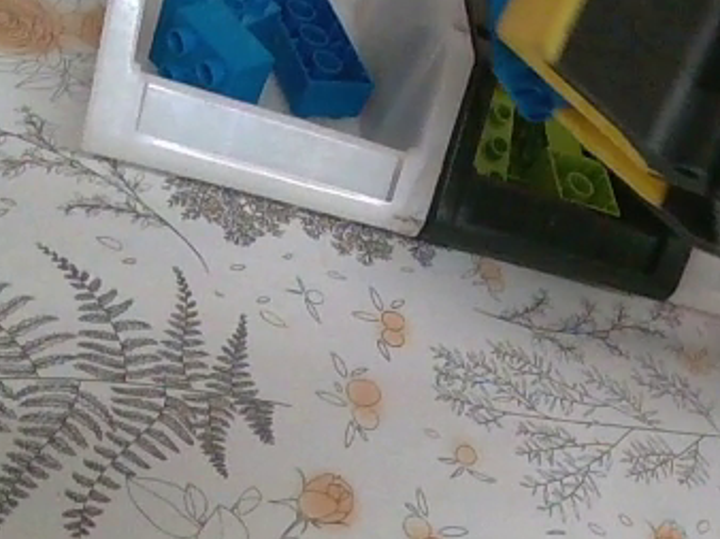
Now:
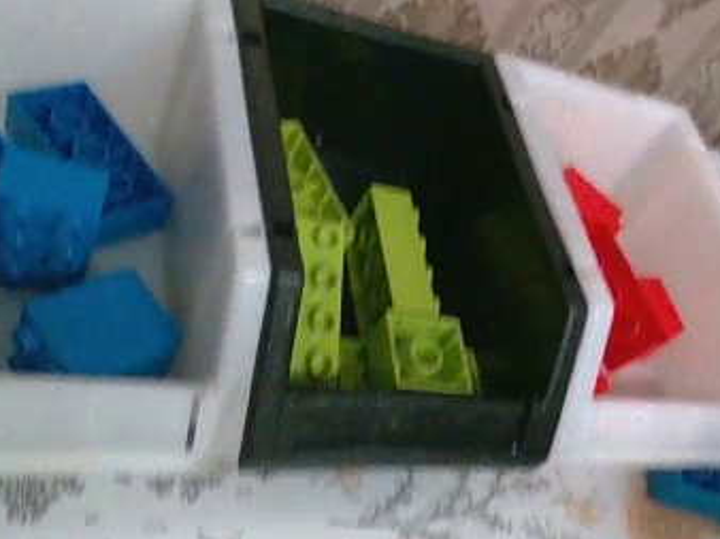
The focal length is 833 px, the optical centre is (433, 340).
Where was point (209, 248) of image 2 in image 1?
[410, 51]
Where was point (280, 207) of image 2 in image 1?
[480, 18]
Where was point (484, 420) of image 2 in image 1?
[626, 242]
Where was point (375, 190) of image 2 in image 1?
hidden
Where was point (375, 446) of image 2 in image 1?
[526, 239]
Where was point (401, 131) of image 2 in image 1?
hidden
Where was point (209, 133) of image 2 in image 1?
out of view
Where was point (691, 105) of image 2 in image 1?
out of view
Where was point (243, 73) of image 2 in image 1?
out of view
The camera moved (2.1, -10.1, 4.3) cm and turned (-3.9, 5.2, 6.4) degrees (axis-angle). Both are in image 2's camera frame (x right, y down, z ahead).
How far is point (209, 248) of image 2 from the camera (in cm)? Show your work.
Same point in image 1: (410, 51)
Lens distortion: small
Corrected for the turn = (410, 51) rotated by (3.9, -5.2, -6.4) degrees = (296, -8)
Disparity in y = -8 - 248 = -256 px
Pixels from centre = -8 - 340 = -348 px
Depth = (focal length * move down - pixels from centre * move ahead) / disparity = (833 * (-10.1) - (-348) * 4.3) / (-256) = (-8413.3 - (-1496.4)) / (-256) = -6916.9 / (-256) = 27.0 cm
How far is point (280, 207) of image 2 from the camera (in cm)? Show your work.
Same point in image 1: (480, 18)
Lens distortion: small
Corrected for the turn = (480, 18) rotated by (3.9, -5.2, -6.4) degrees = (364, -48)
Disparity in y = -48 - 207 = -255 px
Pixels from centre = -48 - 340 = -388 px
Depth = (focal length * move down - pixels from centre * move ahead) / disparity = (833 * (-10.1) - (-388) * 4.3) / (-255) = (-8413.3 - (-1668.4)) / (-255) = -6744.9 / (-255) = 26.5 cm
